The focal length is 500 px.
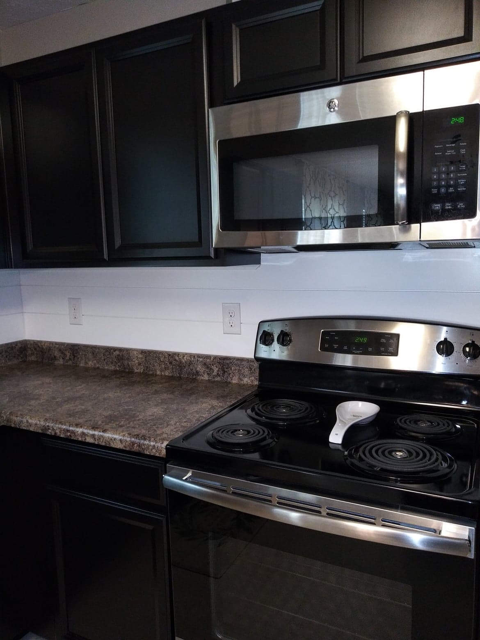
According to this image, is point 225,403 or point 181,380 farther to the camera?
point 181,380

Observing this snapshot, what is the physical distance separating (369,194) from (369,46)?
373 mm

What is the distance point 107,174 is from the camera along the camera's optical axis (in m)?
1.69

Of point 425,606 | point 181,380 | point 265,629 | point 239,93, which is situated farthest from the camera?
point 181,380

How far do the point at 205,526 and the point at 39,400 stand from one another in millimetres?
760

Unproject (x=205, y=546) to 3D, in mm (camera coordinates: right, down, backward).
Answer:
(-85, 561, -1242)

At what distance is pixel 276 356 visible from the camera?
168 centimetres

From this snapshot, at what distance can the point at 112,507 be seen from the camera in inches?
55.6

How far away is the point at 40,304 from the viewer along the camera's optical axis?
2303 millimetres

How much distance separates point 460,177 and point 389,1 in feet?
1.54

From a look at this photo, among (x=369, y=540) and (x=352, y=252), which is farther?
(x=352, y=252)

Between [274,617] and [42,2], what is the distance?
2.17 metres

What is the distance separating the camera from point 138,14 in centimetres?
184

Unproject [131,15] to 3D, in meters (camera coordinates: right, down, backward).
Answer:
(-0.40, -1.12, -1.85)

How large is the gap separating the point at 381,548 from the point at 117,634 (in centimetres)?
94

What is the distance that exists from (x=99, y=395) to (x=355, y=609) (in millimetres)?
1029

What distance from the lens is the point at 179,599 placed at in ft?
4.28

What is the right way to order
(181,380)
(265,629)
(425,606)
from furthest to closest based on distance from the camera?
(181,380)
(265,629)
(425,606)

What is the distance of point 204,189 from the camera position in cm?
152

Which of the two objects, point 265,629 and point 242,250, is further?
point 242,250

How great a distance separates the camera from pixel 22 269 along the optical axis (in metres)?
2.15

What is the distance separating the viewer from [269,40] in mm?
1372

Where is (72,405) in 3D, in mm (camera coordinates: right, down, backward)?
(-531, 273, -1592)
